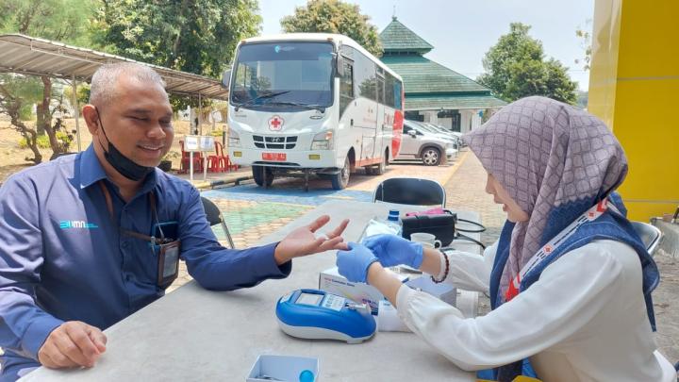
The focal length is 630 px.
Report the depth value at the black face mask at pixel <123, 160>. I'd estimate 1.46 m.
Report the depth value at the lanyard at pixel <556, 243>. I'd estimate 1.20 m.
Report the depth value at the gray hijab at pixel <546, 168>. I'd estimate 1.23 m.
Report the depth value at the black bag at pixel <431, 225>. I'd estimate 1.84 m.
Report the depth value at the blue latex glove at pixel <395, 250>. I'd estimate 1.52 m.
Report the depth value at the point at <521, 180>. I'd estimate 1.26 m.
